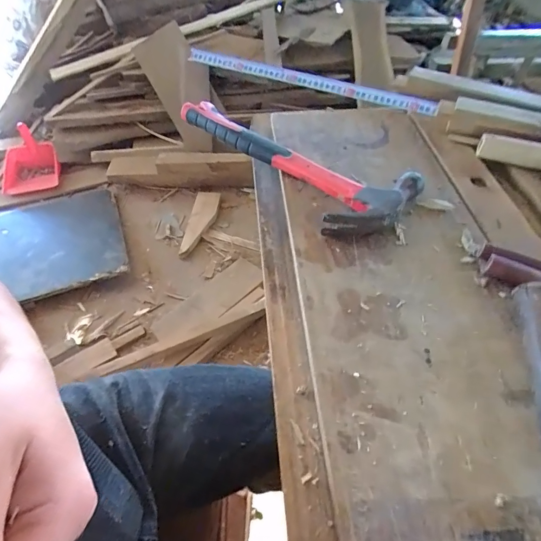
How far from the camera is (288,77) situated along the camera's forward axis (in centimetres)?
61.7

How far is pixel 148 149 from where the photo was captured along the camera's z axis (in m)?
1.82

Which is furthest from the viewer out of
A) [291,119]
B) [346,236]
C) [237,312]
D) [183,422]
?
[237,312]

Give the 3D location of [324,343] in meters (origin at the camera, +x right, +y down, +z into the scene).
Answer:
(0.044, 0.060, 0.306)

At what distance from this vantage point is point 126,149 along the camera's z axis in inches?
71.27

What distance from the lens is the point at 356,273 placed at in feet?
1.16

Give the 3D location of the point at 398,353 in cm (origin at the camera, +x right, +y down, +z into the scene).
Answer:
(10.5, 6.8, 30.1)

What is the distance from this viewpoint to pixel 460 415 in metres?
0.27

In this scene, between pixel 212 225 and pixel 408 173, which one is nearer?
pixel 408 173

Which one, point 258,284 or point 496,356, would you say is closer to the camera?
point 496,356

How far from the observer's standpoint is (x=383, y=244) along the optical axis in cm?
37.7

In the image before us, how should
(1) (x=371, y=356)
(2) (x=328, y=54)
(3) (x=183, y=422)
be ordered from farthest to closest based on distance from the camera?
(2) (x=328, y=54) > (3) (x=183, y=422) > (1) (x=371, y=356)

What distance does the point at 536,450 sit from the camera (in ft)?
0.84

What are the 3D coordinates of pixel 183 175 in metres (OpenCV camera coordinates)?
(-0.424, -0.465, 1.811)

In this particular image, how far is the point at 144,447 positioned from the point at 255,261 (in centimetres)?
110.8

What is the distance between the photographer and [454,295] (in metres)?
0.34

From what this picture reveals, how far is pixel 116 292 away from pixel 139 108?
1083 mm

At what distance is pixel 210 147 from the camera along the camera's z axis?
1.90 m

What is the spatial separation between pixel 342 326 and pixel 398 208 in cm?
14.7

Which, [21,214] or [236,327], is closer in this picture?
[236,327]

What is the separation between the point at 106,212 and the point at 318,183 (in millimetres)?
1510

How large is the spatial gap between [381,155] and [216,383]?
1.219 ft

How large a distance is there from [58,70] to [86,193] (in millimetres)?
871
